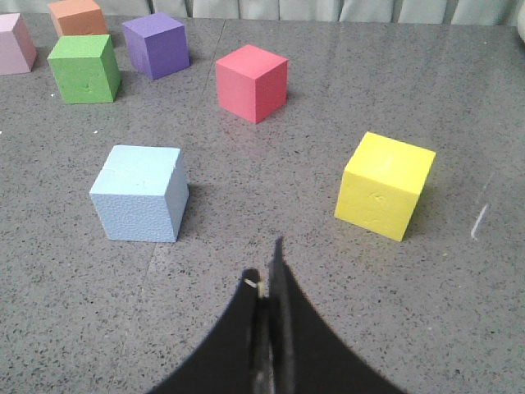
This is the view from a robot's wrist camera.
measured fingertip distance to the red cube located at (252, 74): 14.4 in
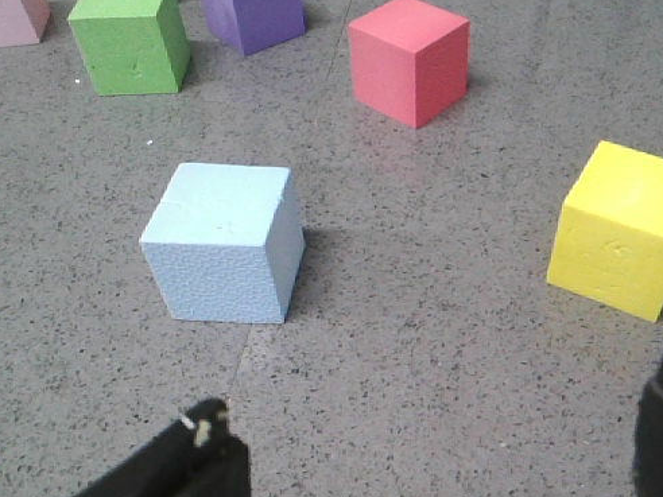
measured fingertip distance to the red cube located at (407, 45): 14.4 in
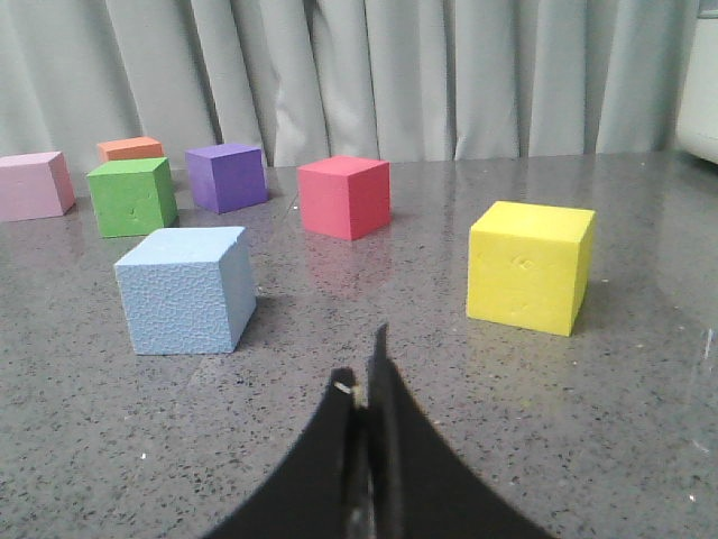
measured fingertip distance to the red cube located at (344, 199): 14.6 in
